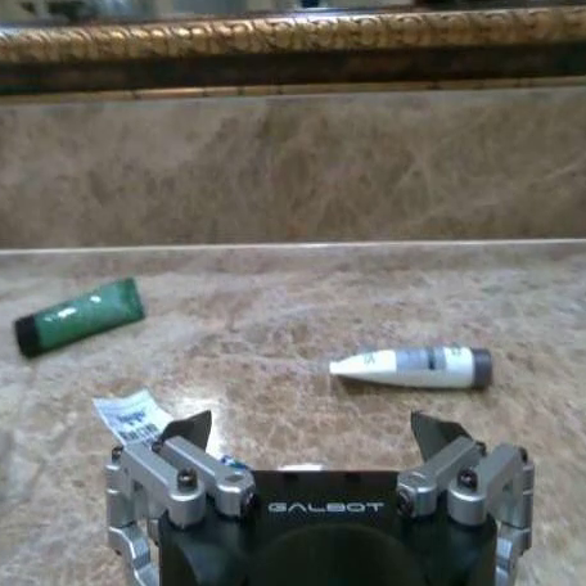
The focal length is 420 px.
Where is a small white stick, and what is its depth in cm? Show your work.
Position in the image: (413, 366)
Endpoints: (329, 367), (491, 367)
Apparent span = 491 − 329 = 162 px
Physical span ≈ 11.5 cm
Depth = focal length × physical span ÷ apparent span = 420 × 11.5 ÷ 162 = 29.8 cm
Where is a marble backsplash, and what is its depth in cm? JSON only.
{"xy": [288, 165], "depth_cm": 44.0}
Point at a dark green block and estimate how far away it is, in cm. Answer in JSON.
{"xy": [82, 315], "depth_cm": 35.9}
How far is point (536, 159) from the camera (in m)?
0.43
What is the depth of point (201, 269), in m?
0.44
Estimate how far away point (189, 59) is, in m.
0.40
